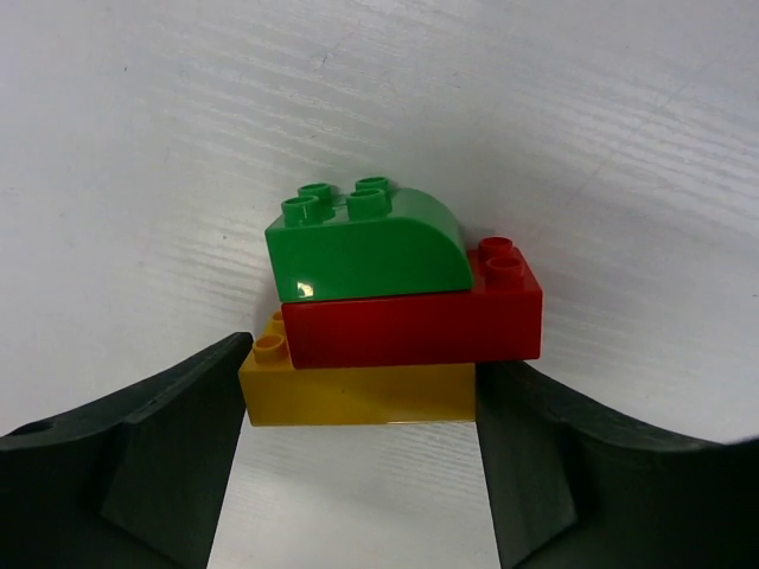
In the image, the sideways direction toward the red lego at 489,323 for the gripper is right.
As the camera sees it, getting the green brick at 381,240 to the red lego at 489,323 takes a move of 2.6 centimetres to the right, 1.9 centimetres down and 0.5 centimetres forward.
